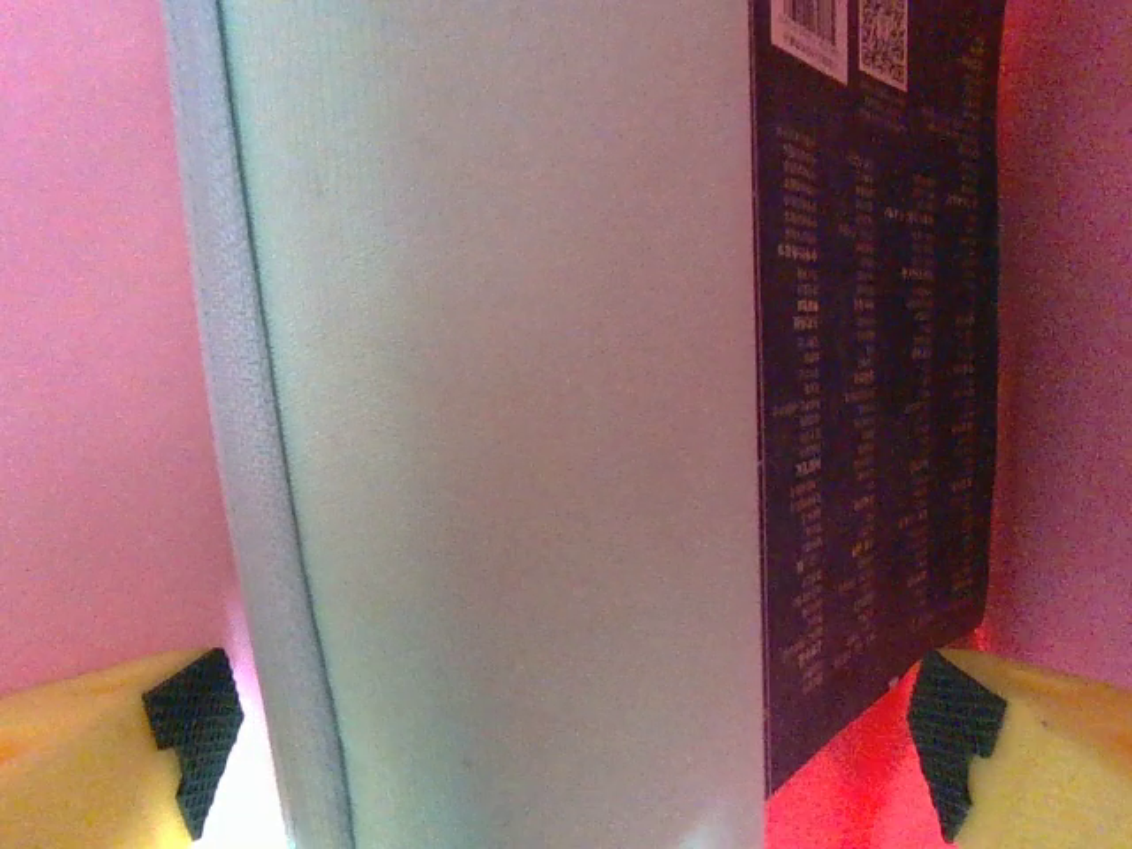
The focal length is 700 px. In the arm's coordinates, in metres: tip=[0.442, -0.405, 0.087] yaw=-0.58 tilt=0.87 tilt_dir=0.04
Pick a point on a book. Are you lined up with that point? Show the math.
Book: pixel (513, 407)
Where the gripper would land if lowered vertically: (565, 680)
Offset right in the picture ≈ -0.009 m
Offset up in the picture ≈ 0.037 m
Picture right, in the arm's axes = (cos(yaw), sin(yaw)) = (cos(-0.58), sin(-0.58)) = (0.836, -0.548)
Picture up, in the arm's axes = (-sin(yaw), cos(yaw)) = (0.548, 0.836)
Move = offset right × picture right + offset up × picture up = -0.009 × (0.836, -0.548) + 0.037 × (0.548, 0.836) = (0.013, 0.036) m
Goal = tip + move = (0.442, -0.405) + (0.013, 0.036) = (0.455, -0.369) m
Distance to move = √(0.013² + 0.036²) = 0.038 m
Lined up (within 0.02 m)? 0.038 ≥ 0.02, so no
